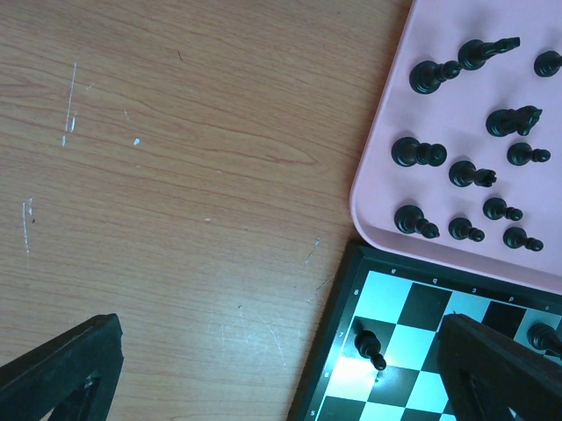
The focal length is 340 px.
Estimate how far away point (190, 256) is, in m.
0.22
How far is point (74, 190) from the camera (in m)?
0.20
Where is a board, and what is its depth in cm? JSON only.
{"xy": [399, 296], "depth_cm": 23.0}
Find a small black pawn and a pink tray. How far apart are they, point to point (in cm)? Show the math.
Small black pawn: at (428, 74), depth ≈ 20.3 cm
Pink tray: at (448, 117), depth ≈ 22.1 cm
Offset in the image plane ≈ 2.9 cm
Depth offset = 22.1 - 20.3 = 1.8 cm
Straight-line distance = √(offset in the image plane² + depth offset²) = √(2.9² + 1.8²) = 3.4 cm
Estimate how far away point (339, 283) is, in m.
0.23
